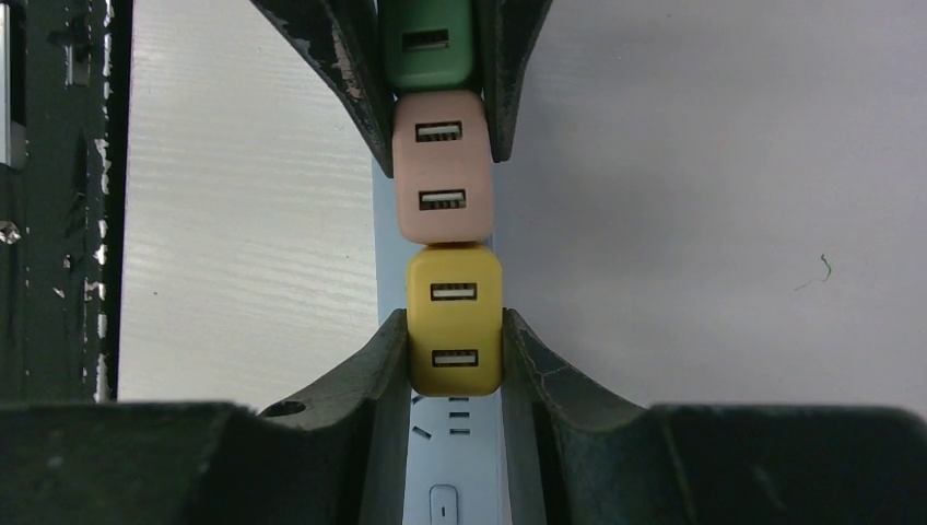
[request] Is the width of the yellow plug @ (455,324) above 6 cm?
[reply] Nope.
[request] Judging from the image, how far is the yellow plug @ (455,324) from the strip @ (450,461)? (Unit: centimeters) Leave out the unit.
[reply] 7.0
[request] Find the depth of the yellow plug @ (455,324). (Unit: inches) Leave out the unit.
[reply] 4.9
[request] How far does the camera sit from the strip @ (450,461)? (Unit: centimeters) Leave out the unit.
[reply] 16.9
